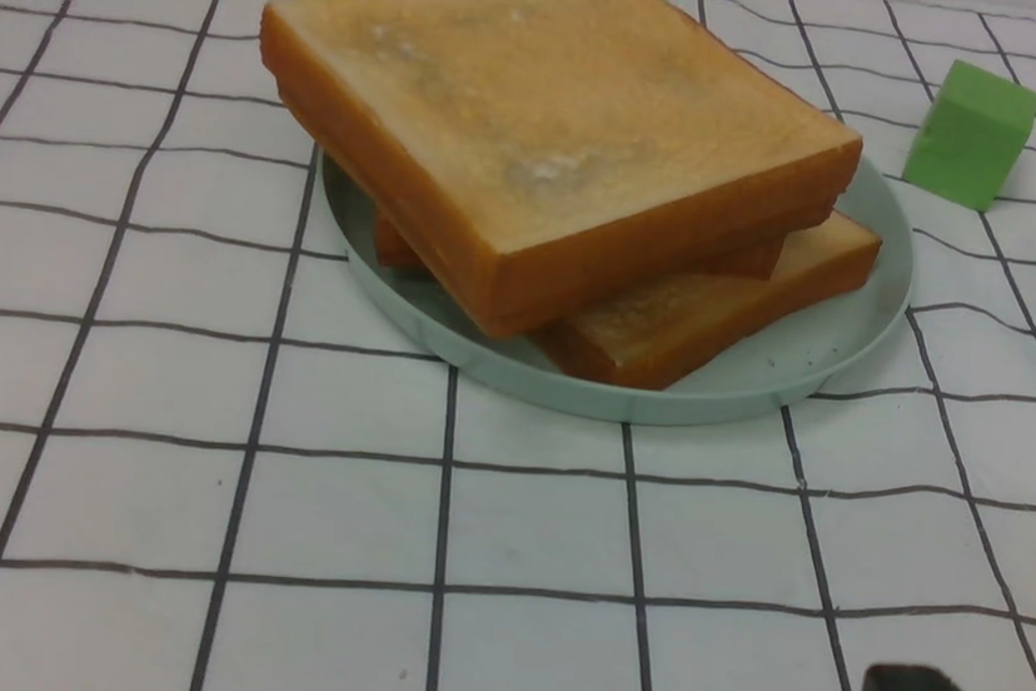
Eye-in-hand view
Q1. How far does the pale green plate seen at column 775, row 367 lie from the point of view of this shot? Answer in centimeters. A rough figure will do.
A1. Roughly 33 cm.

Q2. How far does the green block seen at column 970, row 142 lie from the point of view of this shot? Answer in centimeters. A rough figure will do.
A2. Roughly 40 cm.

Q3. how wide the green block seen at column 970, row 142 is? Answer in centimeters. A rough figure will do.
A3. It's about 3 cm across.

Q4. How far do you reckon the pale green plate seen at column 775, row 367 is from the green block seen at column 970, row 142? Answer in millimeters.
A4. approx 138 mm

